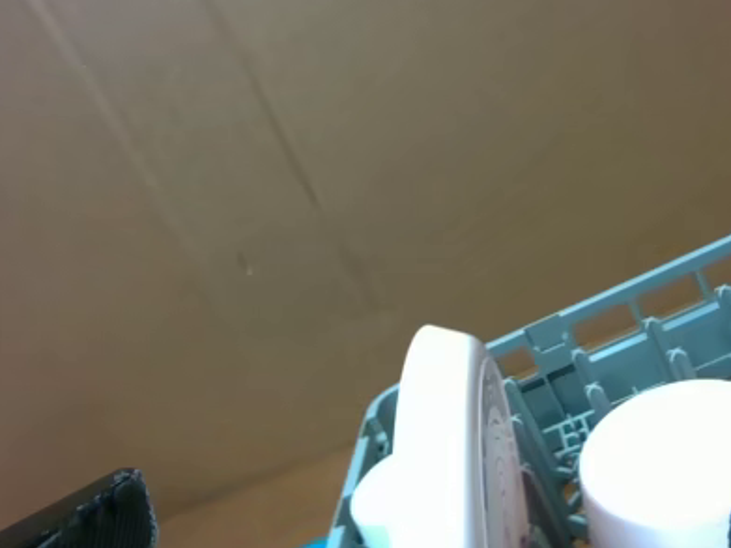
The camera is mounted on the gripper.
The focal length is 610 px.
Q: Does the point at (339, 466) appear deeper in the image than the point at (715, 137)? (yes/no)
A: Yes
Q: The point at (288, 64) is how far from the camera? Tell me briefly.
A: The point at (288, 64) sits about 58.0 centimeters away.
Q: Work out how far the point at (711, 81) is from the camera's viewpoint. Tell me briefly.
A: Looks like 51.6 centimeters.
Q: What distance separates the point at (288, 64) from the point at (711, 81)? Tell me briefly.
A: Just about 38.9 centimeters.
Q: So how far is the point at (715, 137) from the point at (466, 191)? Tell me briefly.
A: About 23.8 centimeters.
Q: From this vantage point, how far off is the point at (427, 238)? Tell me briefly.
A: Somewhere near 60.6 centimeters.
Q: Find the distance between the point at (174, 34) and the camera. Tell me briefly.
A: 59.2 centimeters or so.
